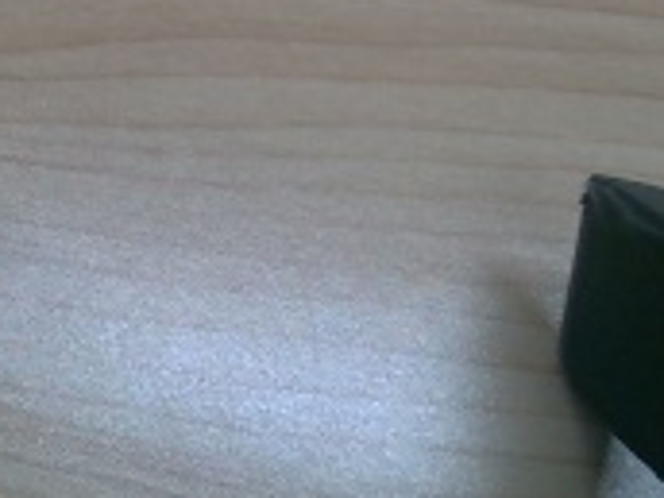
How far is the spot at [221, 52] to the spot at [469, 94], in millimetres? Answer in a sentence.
The distance separating the spot at [221, 52] and the spot at [469, 94] is roughly 37 mm.
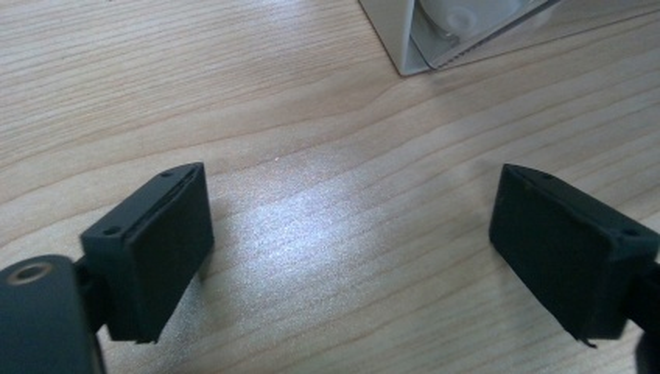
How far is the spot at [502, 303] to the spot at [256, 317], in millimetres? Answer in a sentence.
The distance separating the spot at [502, 303] and the spot at [256, 317] is roughly 69 mm.
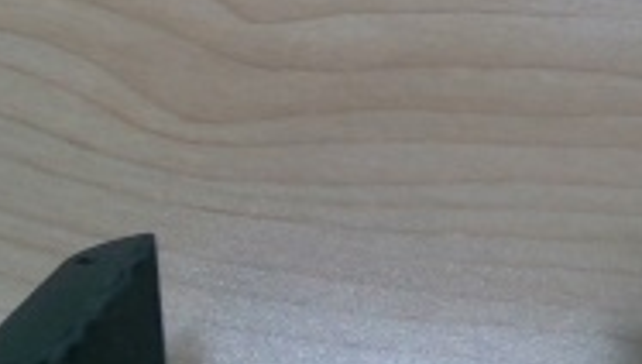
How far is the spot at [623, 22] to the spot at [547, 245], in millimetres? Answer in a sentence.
The distance separating the spot at [623, 22] and the spot at [547, 245] is roughly 53 mm.
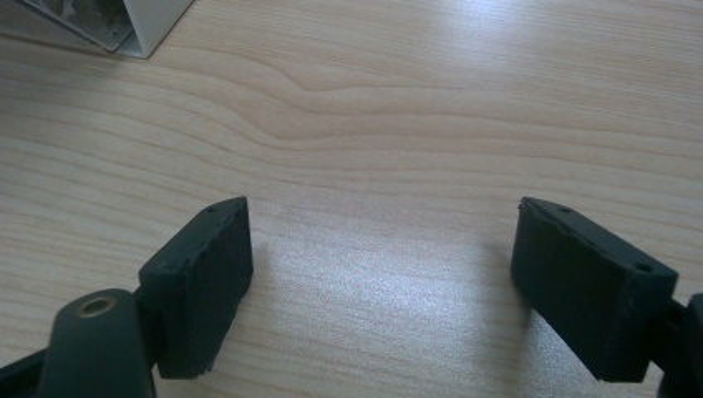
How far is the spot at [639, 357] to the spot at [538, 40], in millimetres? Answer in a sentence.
The distance separating the spot at [639, 357] and the spot at [538, 40] is roughly 136 mm.
